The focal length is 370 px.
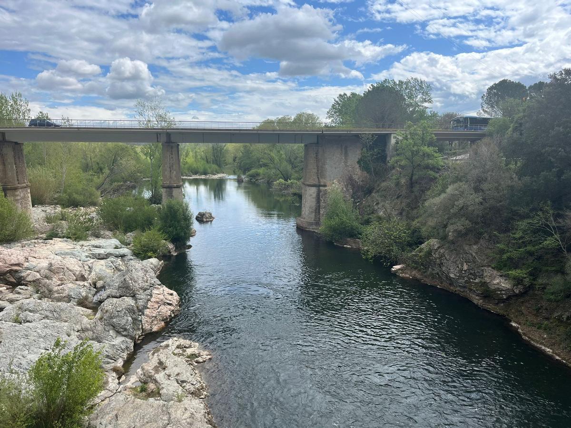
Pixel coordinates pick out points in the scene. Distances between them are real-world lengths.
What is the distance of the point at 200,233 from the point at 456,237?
101ft

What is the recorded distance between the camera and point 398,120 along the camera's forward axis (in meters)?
69.4

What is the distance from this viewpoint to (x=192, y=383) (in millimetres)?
17859

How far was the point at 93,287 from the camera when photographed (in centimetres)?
2706

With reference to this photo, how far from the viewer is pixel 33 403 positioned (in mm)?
12375

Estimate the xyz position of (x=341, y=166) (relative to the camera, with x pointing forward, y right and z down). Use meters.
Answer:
(52.31, 7.88, -6.69)

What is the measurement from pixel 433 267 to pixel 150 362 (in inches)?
930

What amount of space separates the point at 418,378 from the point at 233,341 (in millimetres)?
10474

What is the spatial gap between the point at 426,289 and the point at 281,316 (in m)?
12.7

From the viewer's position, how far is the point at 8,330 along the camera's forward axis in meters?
18.2

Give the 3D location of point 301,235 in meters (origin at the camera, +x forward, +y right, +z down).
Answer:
(48.69, 2.07, 2.82)

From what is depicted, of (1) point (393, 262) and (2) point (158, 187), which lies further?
(2) point (158, 187)

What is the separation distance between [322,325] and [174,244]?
22.3 meters

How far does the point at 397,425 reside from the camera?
51.8ft

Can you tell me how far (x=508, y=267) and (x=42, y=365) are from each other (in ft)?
90.9

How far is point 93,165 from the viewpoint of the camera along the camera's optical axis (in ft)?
252

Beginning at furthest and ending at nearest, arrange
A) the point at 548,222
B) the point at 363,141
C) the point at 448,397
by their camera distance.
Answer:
1. the point at 363,141
2. the point at 548,222
3. the point at 448,397

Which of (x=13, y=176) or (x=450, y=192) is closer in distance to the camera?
(x=450, y=192)

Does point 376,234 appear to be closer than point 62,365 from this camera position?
No

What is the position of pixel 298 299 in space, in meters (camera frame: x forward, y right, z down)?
(28.50, 0.96, 6.51)

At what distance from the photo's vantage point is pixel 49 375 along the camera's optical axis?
39.9ft

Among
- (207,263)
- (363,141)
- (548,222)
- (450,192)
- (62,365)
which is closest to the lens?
(62,365)

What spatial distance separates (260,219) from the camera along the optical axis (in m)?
56.8
